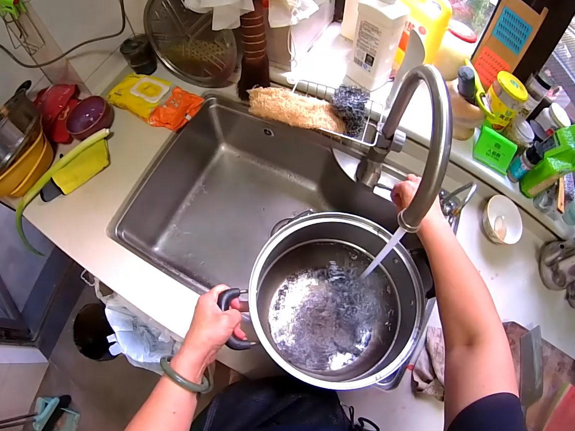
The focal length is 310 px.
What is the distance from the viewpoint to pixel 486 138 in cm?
56.2

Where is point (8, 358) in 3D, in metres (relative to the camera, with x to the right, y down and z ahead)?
(-1.183, 0.613, 0.816)

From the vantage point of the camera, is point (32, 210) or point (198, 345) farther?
point (32, 210)

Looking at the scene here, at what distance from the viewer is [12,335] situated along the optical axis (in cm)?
96.1

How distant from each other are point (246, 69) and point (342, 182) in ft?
1.110

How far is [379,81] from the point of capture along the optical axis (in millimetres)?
620

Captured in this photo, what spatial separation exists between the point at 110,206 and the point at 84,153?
15.7 centimetres

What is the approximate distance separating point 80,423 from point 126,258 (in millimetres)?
1185

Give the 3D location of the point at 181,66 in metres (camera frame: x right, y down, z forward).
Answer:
(-0.264, -0.397, 0.714)

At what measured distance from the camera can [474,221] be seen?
2.045 feet

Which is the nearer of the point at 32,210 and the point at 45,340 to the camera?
the point at 32,210

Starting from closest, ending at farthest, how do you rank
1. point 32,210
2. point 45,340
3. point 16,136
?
point 16,136 → point 32,210 → point 45,340

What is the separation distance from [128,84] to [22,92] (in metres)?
0.281

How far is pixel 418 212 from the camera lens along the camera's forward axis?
13.51 inches

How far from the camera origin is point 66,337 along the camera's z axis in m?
1.140

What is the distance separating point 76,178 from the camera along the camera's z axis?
0.608 meters

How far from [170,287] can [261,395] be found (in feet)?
0.945

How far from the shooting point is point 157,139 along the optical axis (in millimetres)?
674

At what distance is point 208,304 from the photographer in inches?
15.42

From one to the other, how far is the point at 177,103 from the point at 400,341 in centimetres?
67.3

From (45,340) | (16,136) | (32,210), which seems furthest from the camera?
(45,340)

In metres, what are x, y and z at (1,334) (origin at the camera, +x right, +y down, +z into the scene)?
(-1.296, 0.542, 0.887)
